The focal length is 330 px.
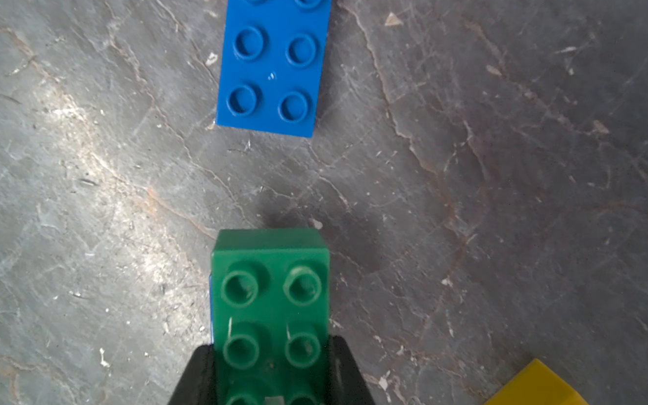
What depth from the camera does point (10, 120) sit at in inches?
4.05

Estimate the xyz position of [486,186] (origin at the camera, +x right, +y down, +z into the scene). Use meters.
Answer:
(0.061, -0.006, 0.144)

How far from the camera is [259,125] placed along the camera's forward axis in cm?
10.3

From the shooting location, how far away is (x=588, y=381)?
0.555ft

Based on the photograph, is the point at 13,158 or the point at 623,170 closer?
the point at 13,158

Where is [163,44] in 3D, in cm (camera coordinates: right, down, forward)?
(-5.9, -5.4, 11.0)

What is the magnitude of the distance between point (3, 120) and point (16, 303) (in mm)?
69

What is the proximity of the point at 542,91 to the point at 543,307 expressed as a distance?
3.22 inches

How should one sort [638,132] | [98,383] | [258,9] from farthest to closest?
[638,132] > [98,383] > [258,9]

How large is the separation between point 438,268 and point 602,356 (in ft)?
0.27

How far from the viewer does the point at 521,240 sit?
15.1cm

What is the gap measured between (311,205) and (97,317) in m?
0.10

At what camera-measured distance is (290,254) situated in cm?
8.7

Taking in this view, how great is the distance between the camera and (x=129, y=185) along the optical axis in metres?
0.12

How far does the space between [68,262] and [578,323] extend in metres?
0.21

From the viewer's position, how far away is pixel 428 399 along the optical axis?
157mm

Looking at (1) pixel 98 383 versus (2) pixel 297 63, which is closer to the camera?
(2) pixel 297 63

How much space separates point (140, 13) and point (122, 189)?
0.06 metres

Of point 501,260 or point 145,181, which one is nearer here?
point 145,181

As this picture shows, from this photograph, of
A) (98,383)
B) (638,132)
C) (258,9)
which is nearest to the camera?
(258,9)

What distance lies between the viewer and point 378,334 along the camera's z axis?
0.15 metres

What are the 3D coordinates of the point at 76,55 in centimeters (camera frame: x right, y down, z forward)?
(-9.1, -5.1, 10.4)

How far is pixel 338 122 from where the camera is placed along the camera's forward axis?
0.13 meters
